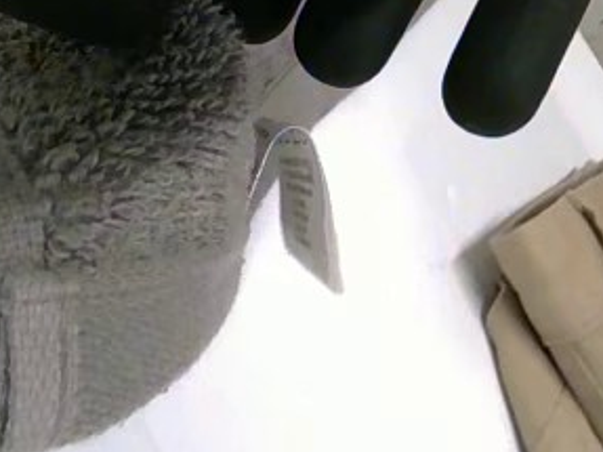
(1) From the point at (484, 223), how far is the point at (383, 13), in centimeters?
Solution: 21.1 cm
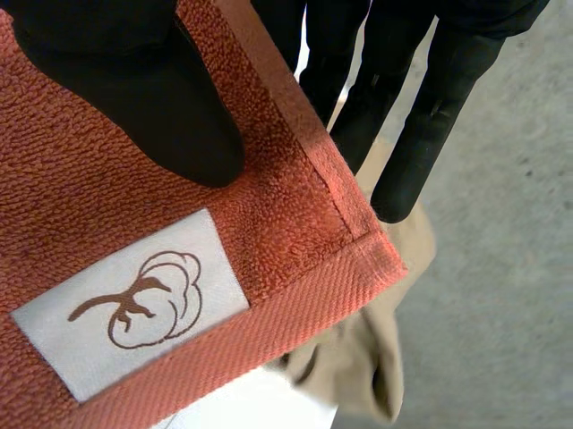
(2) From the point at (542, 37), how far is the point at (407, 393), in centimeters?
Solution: 76.7 cm
